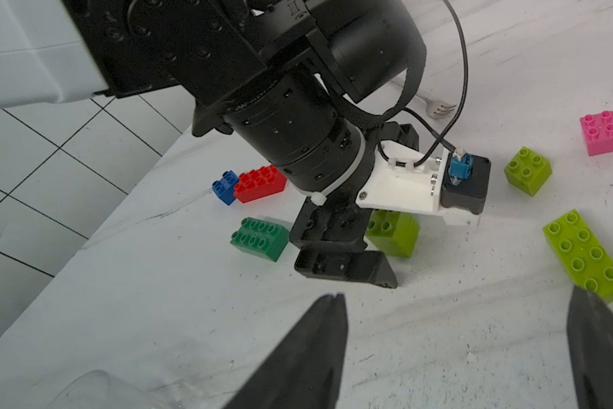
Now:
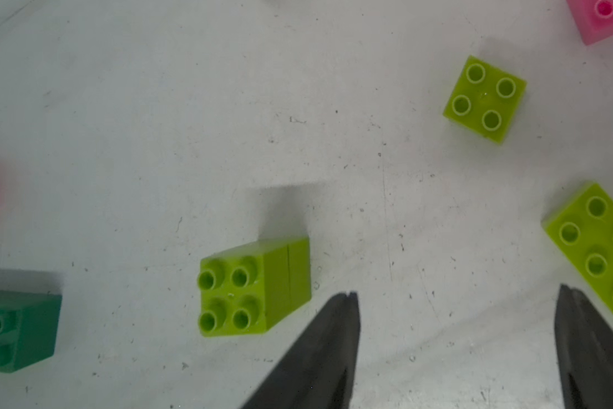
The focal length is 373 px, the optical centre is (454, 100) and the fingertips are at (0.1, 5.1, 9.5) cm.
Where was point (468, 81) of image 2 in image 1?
[519, 155]
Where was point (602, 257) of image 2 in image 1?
[568, 240]
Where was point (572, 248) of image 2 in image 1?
[554, 238]
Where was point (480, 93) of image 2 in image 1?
[523, 160]
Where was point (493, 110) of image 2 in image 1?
[527, 167]
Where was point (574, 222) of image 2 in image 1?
[558, 223]
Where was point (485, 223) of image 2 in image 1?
[515, 234]
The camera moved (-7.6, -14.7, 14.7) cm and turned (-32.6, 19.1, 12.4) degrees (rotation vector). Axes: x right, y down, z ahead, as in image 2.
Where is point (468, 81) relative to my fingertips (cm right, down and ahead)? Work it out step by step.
In image 1: (519, 155)
Lens distortion: small
With the camera's turn undone = (519, 155) rotated by (32.6, -19.1, -12.4) degrees = (377, -71)
Parallax in y = -71 − 81 = -152 px
Pixels from centre = -71 − 100 = -171 px
Depth = (focal length × move down − pixels from centre × move ahead) / parallax = (373 × (-14.7) − (-171) × 14.7) / (-152) = (-5483.1 − (-2513.7)) / (-152) = -2969.4 / (-152) = 19.5 cm
Right of the camera = (x − centre x) × depth / focal length = (468 − 454) × 19.5 / 373 = 0.7 cm
Down from the camera = (y − centre y) × depth / focal length = (81 − 100) × 19.5 / 373 = -1.0 cm
Offset = (right, down, depth) − fingertips = (0.7, -1.0, 19.5) − (0.1, 5.1, 9.5) = (0.6, -6.1, 10.0) cm
Would closing now pinch that exact spot? no
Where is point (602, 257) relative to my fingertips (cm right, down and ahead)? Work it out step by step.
In image 1: (568, 240)
Lens distortion: small
With the camera's turn undone = (568, 240) rotated by (32.6, -19.1, -12.4) degrees = (439, 6)
Parallax in y = 6 − 257 = -251 px
Pixels from centre = 6 − 100 = -94 px
Depth = (focal length × move down − pixels from centre × move ahead) / parallax = (373 × (-14.7) − (-94) × 14.7) / (-251) = (-5483.1 − (-1381.8)) / (-251) = -4101.3 / (-251) = 16.3 cm
Right of the camera ≈ 6.5 cm
Down from the camera ≈ 6.4 cm
Offset = (right, down, depth) − fingertips = (6.5, 6.4, 16.3) − (0.1, 5.1, 9.5) = (6.4, 1.3, 6.8) cm
Would closing now pinch that exact spot? no
